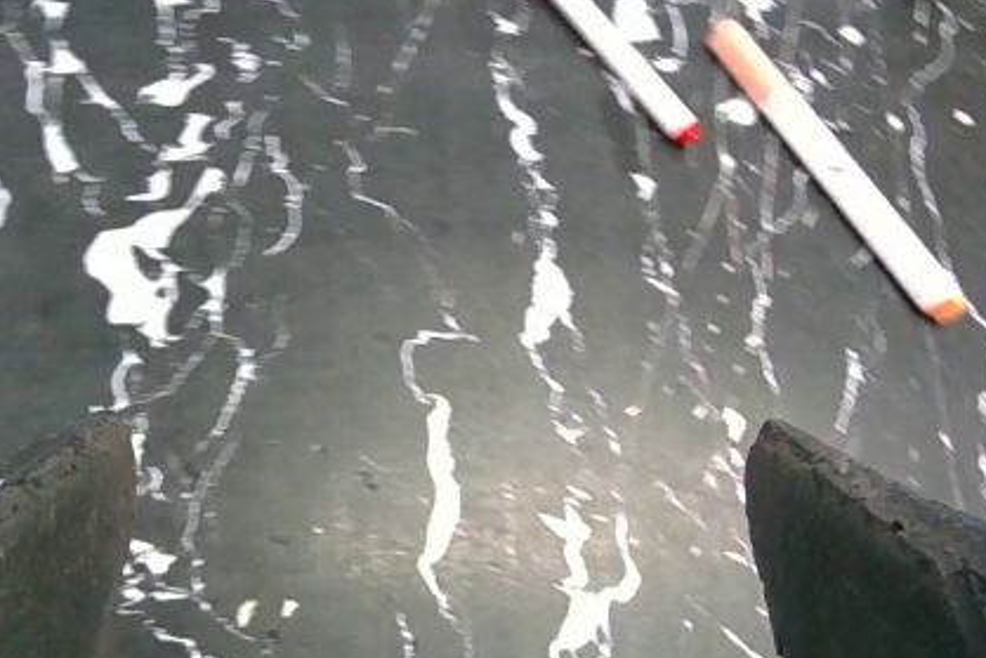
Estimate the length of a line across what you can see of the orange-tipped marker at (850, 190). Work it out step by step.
Real size ≈ 12.6 cm
Edge pixels: (713, 26), (958, 319)
Size in pixels = √((958 − 713)² + (319 − 26)²) = 382 px
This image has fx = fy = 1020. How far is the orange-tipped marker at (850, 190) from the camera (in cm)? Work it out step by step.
Depth = focal length × real size ÷ size in pixels = 1020 × 12.6 ÷ 382 = 33.6 cm
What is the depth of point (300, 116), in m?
0.33
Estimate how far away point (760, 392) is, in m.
0.32
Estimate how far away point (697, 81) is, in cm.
34.9
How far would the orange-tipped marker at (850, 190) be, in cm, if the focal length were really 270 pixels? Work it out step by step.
Depth = focal length × real size ÷ size in pixels = 270 × 12.6 ÷ 382 = 8.9 cm
